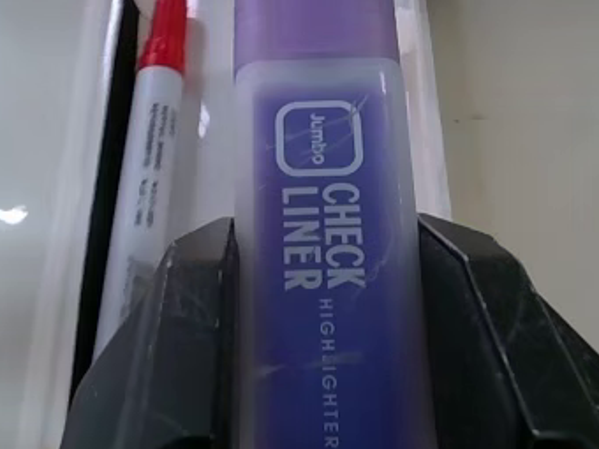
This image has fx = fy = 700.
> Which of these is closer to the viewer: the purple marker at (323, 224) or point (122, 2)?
The purple marker at (323, 224) is closest.
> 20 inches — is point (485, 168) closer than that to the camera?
Yes.
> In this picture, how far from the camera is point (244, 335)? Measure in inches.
I'd estimate 3.3 inches.
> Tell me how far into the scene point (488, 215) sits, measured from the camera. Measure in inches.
It's 6.6 inches away.
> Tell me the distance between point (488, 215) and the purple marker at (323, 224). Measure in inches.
Best guess: 3.6 inches.
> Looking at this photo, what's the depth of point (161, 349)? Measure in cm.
Point (161, 349) sits about 6.8 centimetres away.
